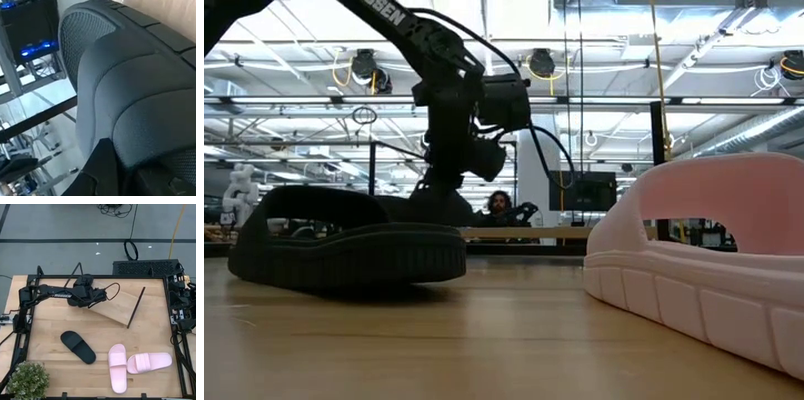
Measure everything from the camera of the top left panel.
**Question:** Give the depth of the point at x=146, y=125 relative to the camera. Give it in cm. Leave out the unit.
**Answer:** 9.1

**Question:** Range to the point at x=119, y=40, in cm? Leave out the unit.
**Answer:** 12.6

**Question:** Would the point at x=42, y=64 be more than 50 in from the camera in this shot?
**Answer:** yes

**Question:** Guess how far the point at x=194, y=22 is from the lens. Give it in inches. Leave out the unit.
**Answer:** 4.9

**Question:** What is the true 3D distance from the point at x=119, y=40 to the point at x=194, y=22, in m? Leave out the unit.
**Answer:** 0.037

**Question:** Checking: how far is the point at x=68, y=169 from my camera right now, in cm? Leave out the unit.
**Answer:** 403.3

